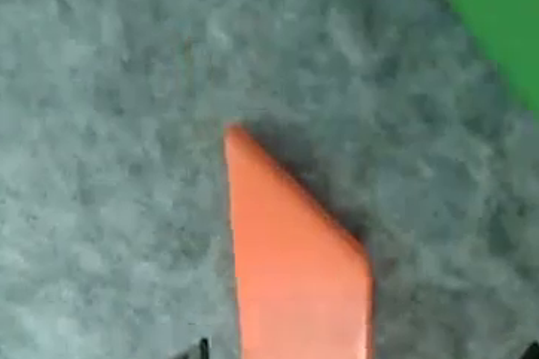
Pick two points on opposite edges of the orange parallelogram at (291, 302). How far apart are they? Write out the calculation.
Actual span ≈ 2.9 cm
Edge pixels: (236, 307), (373, 296)
Apparent span = √((373 − 236)² + (307 − 296)²) = 137 px
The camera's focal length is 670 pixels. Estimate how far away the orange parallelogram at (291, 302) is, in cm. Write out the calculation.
Distance = focal length × actual span / apparent span = 670 × 2.9 / 137 = 14.2 cm
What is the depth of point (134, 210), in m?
0.134
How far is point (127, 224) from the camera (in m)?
0.135
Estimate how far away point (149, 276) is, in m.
0.139
